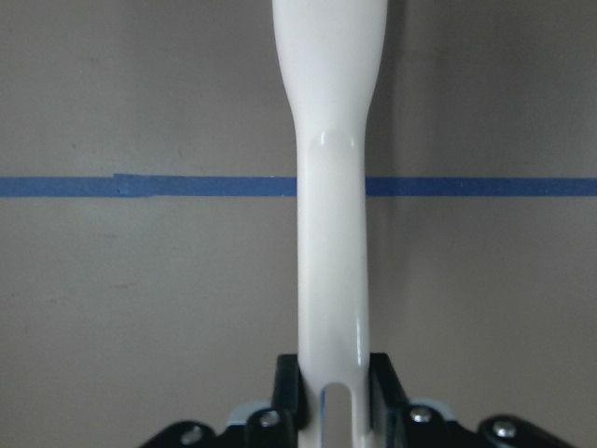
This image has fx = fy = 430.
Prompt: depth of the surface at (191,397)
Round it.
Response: 24 centimeters

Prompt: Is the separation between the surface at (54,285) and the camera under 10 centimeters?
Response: no

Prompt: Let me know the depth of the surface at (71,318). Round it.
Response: 22 centimeters

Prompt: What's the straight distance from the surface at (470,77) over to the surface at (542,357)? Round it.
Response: 17 centimeters

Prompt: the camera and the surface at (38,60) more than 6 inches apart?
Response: yes

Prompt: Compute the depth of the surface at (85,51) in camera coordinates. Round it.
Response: 19 centimeters

